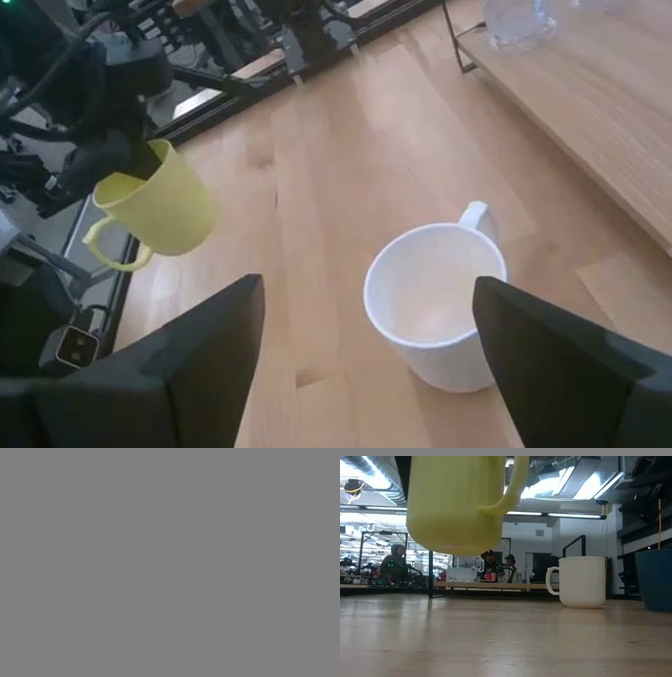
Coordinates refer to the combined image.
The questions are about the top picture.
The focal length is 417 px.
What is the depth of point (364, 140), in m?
0.525
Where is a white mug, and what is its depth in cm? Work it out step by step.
Location: (433, 302)
Opposite edges: (416, 227), (468, 391)
Size in pixels = √((468 - 416)² + (391 - 227)²) = 172 px
Actual size ≈ 11.6 cm
Depth = focal length · actual size / size in pixels = 417 · 11.6 / 172 = 28.1 cm
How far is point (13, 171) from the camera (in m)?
0.729
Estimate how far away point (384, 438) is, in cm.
28.9
